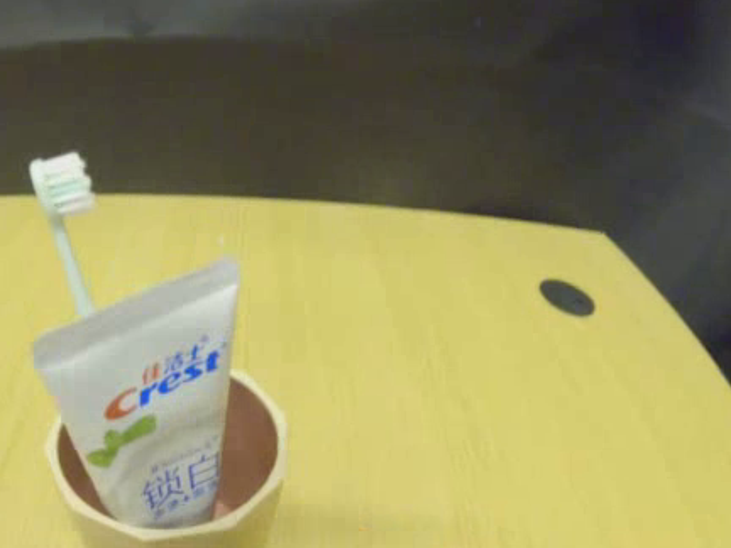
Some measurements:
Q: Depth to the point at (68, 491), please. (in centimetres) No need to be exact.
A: 11 cm
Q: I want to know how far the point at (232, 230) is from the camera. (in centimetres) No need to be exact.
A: 43 cm
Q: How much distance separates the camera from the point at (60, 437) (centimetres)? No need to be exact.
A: 13 cm
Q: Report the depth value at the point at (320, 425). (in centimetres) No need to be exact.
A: 28 cm
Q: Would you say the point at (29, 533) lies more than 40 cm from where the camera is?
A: no
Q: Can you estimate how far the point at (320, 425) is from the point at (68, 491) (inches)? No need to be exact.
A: 7 in
